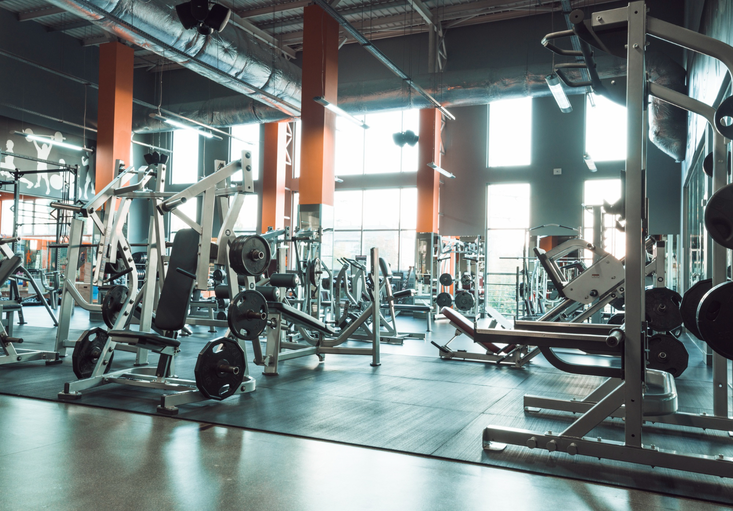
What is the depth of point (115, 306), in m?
4.301
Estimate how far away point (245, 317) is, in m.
3.766
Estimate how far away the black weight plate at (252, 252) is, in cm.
364.8
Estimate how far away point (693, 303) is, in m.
3.021
